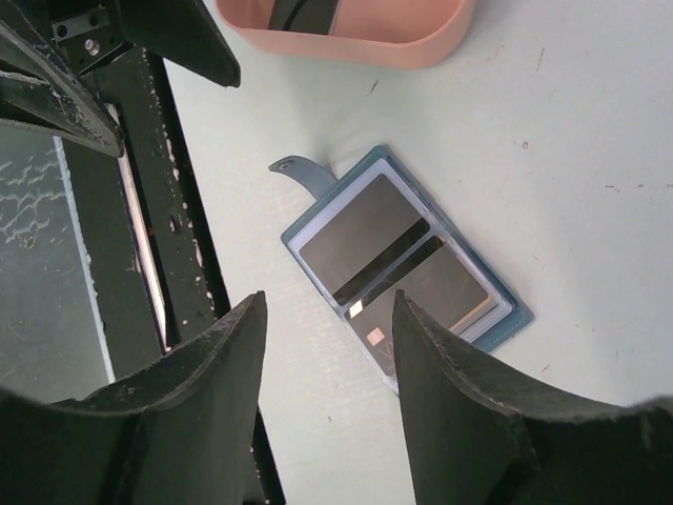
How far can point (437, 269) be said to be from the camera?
29.8cm

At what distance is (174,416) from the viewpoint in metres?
0.062

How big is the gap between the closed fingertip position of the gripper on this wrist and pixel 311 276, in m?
0.187

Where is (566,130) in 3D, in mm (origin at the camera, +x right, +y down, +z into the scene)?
(147, -78, 289)

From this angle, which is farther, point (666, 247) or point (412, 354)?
point (666, 247)

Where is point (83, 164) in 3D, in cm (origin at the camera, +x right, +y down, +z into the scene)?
(-24.2, -8.4, 42.9)

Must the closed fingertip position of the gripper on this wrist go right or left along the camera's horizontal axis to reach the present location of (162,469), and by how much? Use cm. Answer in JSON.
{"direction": "left", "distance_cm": 2.0}

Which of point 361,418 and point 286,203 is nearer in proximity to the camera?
point 361,418

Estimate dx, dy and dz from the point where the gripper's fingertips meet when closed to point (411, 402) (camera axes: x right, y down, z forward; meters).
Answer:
(0.021, 0.020, -0.037)

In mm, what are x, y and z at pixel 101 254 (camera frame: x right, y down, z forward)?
(-216, 1, 414)

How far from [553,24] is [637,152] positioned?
0.099 metres

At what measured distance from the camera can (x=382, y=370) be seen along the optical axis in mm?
304

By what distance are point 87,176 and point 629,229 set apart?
444 millimetres

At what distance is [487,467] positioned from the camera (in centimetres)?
6.0

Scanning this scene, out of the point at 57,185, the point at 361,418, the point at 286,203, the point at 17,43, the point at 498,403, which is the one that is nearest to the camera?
the point at 498,403

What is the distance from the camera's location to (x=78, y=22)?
0.233m

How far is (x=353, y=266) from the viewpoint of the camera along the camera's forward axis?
1.061 feet

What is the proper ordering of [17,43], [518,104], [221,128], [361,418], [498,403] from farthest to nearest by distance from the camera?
[221,128], [361,418], [518,104], [17,43], [498,403]

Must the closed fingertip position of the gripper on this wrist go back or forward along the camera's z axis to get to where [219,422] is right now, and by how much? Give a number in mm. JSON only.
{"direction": "back", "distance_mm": 64}

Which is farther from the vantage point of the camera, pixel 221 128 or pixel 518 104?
pixel 221 128

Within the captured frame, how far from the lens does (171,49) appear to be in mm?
242

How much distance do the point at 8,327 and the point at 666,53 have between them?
0.595m

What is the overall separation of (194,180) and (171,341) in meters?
0.141

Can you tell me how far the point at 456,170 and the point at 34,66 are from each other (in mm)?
244

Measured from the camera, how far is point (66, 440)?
4.2 centimetres

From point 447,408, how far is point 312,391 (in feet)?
0.900

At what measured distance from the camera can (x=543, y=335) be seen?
287 millimetres
